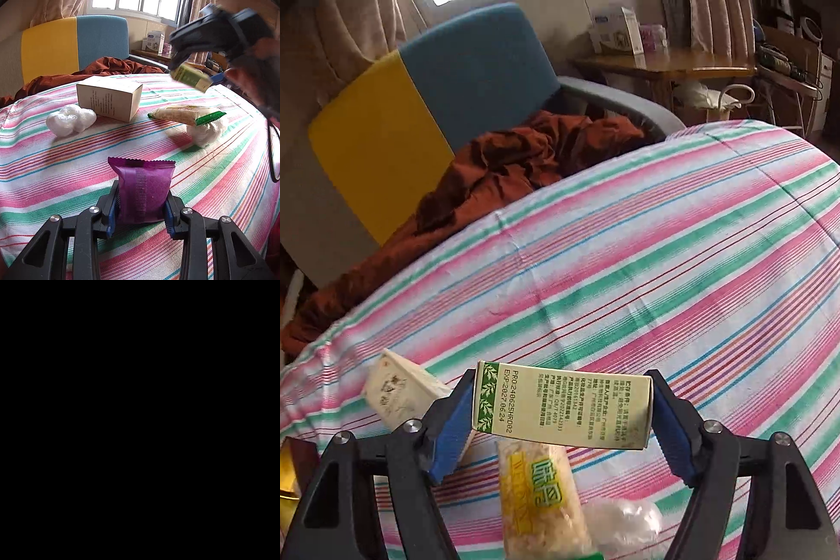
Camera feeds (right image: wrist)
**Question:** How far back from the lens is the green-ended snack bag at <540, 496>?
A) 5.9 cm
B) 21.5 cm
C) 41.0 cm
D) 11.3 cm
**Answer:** D

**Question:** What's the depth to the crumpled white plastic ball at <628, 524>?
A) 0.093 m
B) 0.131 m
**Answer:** A

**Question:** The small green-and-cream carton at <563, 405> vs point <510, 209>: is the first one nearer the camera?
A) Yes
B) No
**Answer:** A

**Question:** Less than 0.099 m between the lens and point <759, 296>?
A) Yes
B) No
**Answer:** B

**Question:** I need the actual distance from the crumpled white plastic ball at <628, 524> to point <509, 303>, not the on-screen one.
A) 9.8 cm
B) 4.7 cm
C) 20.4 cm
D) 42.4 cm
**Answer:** C

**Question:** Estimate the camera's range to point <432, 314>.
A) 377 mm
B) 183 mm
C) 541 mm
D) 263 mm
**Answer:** D

